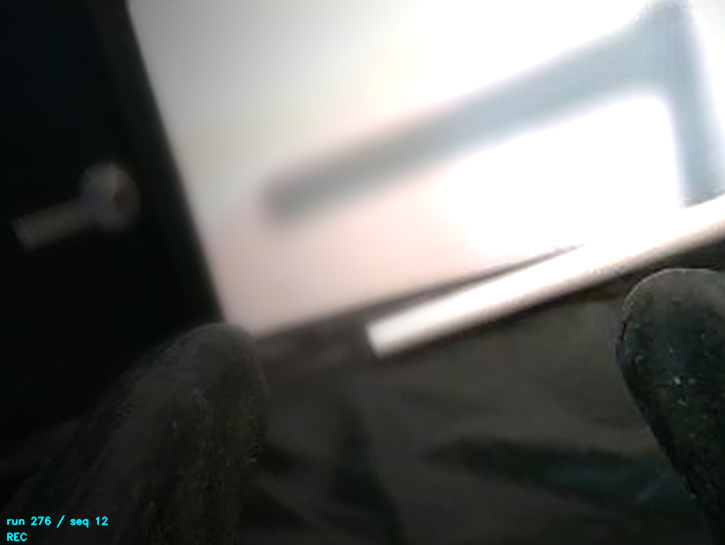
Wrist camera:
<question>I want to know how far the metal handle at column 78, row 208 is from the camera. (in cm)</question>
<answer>80.2 cm</answer>
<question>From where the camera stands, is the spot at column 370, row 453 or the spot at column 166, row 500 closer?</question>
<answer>the spot at column 166, row 500</answer>
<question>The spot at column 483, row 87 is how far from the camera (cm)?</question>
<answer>74.5 cm</answer>
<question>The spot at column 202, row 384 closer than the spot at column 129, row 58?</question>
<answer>yes</answer>
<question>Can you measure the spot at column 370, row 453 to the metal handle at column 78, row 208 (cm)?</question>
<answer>45.4 cm</answer>
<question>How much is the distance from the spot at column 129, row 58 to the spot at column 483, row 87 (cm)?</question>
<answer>32.9 cm</answer>
